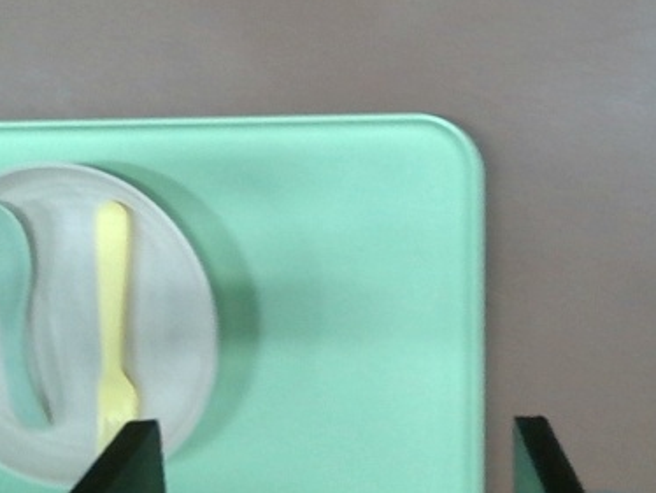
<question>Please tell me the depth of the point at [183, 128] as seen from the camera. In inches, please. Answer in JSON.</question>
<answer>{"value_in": 16.0}</answer>
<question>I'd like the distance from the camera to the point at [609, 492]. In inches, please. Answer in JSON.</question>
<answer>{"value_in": 15.3}</answer>
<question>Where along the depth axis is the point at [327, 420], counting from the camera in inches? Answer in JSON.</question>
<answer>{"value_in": 16.3}</answer>
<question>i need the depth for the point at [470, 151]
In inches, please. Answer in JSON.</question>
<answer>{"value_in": 14.4}</answer>
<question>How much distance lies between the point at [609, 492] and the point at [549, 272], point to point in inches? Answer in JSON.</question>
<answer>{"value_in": 5.2}</answer>
